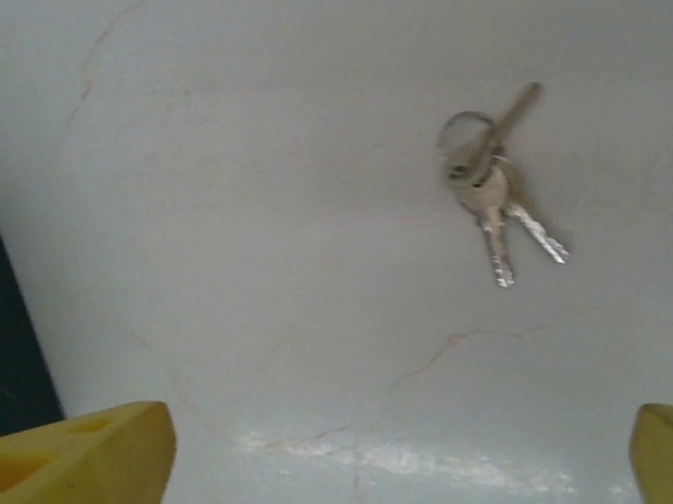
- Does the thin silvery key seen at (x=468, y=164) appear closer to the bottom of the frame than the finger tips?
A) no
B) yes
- A
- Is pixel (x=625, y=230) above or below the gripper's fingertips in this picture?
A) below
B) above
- B
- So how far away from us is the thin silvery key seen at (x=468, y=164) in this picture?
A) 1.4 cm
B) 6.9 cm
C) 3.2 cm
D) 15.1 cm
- D
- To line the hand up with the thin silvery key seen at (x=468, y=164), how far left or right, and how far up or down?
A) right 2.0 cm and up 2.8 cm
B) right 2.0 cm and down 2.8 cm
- A
